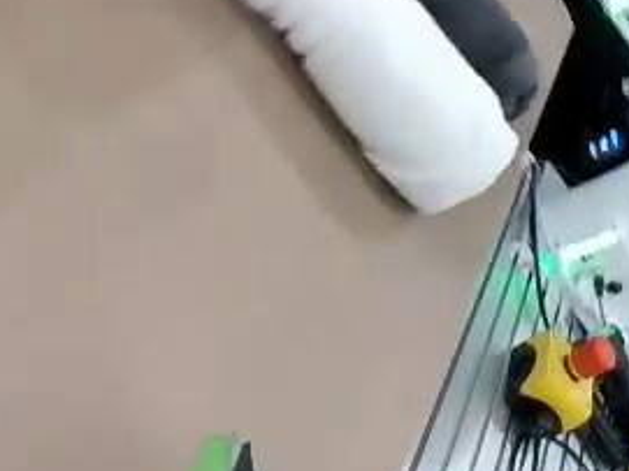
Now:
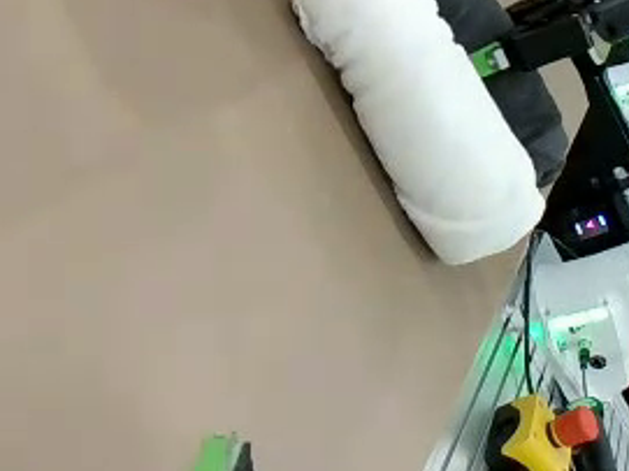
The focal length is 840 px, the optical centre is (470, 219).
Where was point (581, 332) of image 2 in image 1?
[593, 260]
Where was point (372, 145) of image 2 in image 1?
[328, 105]
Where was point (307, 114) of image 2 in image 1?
[253, 85]
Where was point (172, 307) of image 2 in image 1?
[122, 309]
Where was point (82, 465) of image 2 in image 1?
out of view
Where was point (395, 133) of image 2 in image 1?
[348, 90]
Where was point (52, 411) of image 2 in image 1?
[4, 437]
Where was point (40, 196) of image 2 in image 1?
out of view
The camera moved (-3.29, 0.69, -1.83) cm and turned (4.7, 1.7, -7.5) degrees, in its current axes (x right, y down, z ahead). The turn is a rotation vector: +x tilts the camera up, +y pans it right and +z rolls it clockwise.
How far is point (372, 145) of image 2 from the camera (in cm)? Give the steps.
Same point in image 1: (328, 105)
Lens distortion: small
Without the rotation = (328, 105) rotated by (-4.7, -1.7, 7.5) degrees = (315, 155)
Shift in x = 315 - 372 = -57 px
Pixels from centre = 315 - 470 = -155 px
Depth = (focal length * move right - pixels from centre * move ahead) / shift = (840 * (-3.29) - (-155) * (-1.83)) / (-57) = (-2763.6 - 283.65) / (-57) = -3047.25 / (-57) = 53.5 cm
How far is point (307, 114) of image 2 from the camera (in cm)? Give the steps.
Same point in image 1: (253, 85)
Lens distortion: too large to triangulate
Depth by eye: about 47.8 cm
